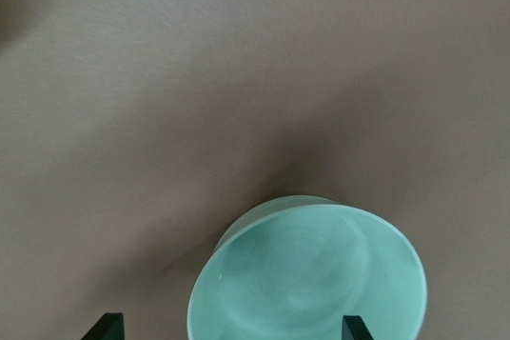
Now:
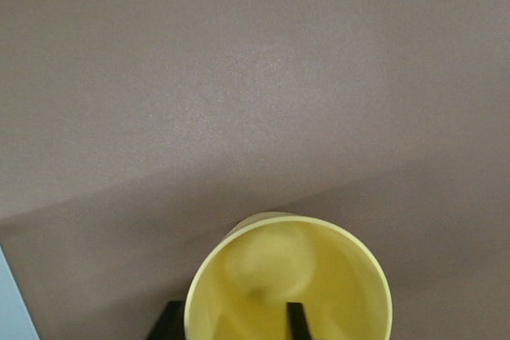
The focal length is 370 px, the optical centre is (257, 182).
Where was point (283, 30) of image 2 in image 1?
out of view
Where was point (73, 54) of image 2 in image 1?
out of view
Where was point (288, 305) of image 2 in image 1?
on the gripper
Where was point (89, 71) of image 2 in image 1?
out of view
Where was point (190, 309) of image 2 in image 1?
moved
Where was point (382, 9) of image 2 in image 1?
out of view
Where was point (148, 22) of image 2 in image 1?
out of view
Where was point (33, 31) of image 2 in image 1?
out of view
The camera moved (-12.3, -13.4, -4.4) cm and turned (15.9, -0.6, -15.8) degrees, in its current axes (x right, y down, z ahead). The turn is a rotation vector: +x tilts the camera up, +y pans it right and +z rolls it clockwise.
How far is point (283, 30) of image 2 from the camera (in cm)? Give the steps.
In image 1: out of view, so can't triangulate
Depth ≈ 20.2 cm
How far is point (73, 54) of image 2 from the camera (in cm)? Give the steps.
In image 1: out of view, so can't triangulate
Depth ≈ 19.6 cm
